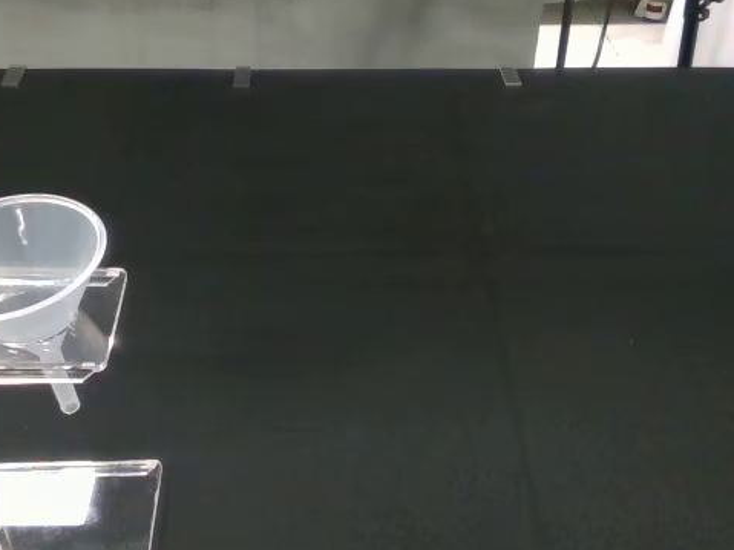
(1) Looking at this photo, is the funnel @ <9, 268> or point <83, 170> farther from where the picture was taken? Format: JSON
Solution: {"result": "point <83, 170>"}
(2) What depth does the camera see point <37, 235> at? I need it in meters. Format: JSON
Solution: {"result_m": 0.471}
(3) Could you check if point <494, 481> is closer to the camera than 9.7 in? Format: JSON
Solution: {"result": false}
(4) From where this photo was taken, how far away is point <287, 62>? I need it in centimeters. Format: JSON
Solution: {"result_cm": 111.9}
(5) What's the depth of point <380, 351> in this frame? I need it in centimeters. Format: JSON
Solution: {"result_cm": 70.4}
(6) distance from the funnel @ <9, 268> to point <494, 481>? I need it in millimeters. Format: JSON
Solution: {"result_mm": 330}
